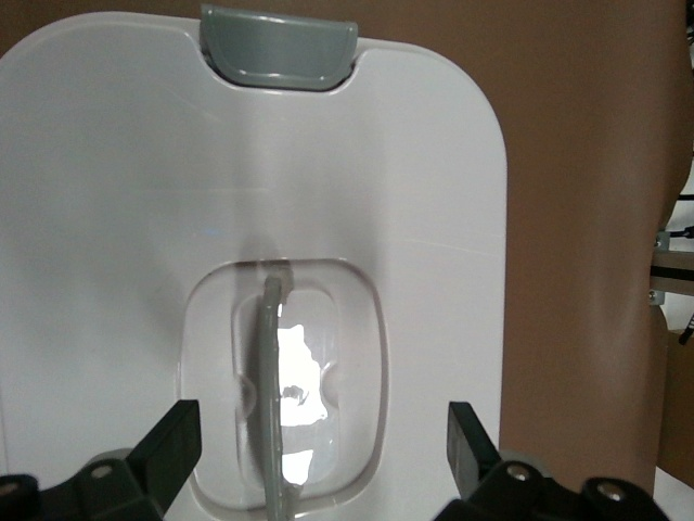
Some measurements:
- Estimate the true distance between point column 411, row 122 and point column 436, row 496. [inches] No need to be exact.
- 8 inches
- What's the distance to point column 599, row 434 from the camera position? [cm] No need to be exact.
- 45 centimetres
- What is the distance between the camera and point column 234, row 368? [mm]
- 189 millimetres
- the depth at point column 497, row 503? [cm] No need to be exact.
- 9 centimetres
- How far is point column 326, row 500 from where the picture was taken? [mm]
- 210 millimetres
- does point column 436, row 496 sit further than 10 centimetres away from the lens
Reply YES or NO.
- YES
